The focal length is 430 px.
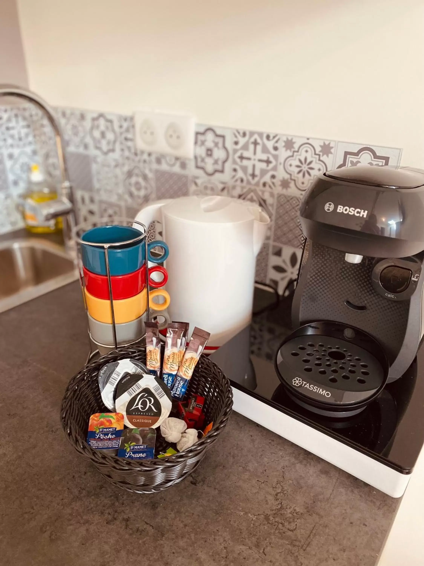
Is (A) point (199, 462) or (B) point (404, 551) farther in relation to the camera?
(B) point (404, 551)

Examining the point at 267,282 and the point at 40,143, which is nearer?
the point at 267,282

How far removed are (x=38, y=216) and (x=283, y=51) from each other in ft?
2.46

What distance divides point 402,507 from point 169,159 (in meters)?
0.79

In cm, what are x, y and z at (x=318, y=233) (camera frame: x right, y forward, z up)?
(13, 52, 6)

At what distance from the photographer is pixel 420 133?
2.22 ft

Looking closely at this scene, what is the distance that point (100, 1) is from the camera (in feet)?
3.07

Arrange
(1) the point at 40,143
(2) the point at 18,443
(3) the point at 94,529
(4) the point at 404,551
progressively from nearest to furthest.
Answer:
(3) the point at 94,529, (2) the point at 18,443, (4) the point at 404,551, (1) the point at 40,143

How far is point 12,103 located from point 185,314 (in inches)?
32.5

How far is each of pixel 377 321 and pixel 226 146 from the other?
466 mm

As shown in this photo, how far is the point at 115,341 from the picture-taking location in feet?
2.20

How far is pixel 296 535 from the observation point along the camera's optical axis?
0.49 m

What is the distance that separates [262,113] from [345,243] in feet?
1.37

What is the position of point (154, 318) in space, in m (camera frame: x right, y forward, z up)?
(-0.10, 0.75, -0.06)

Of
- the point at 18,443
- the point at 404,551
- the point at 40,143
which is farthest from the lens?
the point at 40,143

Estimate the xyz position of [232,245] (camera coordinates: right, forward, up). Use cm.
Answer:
(3, 66, 6)

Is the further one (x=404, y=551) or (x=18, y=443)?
(x=404, y=551)

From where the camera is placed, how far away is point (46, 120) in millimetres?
1182

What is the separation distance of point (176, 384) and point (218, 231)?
228 mm

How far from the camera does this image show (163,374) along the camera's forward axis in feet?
2.00

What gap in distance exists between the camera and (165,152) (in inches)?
38.2

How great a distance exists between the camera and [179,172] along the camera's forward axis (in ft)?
3.19

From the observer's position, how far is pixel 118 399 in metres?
0.58
